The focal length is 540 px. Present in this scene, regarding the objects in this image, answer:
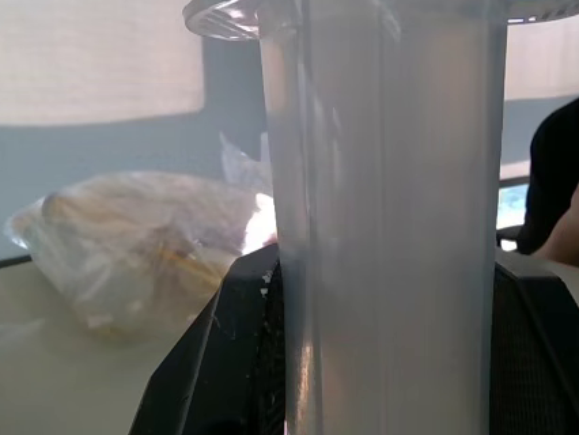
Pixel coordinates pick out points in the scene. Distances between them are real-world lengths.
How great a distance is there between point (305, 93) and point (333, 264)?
0.03 meters

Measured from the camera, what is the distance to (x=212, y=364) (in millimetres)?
66

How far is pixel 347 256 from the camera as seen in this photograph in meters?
0.08

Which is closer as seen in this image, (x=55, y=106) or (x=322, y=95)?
(x=322, y=95)

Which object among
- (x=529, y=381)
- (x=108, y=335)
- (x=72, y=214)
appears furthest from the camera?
(x=72, y=214)

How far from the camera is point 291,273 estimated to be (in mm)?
86

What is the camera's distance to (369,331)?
0.08 metres

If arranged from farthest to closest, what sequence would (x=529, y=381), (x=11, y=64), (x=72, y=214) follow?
1. (x=11, y=64)
2. (x=72, y=214)
3. (x=529, y=381)

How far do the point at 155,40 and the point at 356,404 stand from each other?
883 mm

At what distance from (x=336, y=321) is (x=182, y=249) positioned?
16.62 inches

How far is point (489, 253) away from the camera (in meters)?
0.08

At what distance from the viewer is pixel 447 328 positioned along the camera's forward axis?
0.08 meters

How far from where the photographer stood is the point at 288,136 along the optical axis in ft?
0.27

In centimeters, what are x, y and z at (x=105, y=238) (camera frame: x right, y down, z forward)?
(-16.6, 1.9, 50.0)

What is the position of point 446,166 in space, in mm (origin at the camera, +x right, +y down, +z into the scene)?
(22, -7, 75)

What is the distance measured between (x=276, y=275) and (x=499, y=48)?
0.05 m

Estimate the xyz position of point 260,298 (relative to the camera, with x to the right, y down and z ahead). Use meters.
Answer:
(-0.004, 0.012, 0.078)

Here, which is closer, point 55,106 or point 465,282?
point 465,282

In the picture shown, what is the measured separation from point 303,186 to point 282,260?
0.56 inches

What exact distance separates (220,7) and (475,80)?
0.132ft

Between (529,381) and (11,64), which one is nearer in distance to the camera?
(529,381)

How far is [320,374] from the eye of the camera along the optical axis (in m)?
0.09

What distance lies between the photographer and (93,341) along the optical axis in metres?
0.45
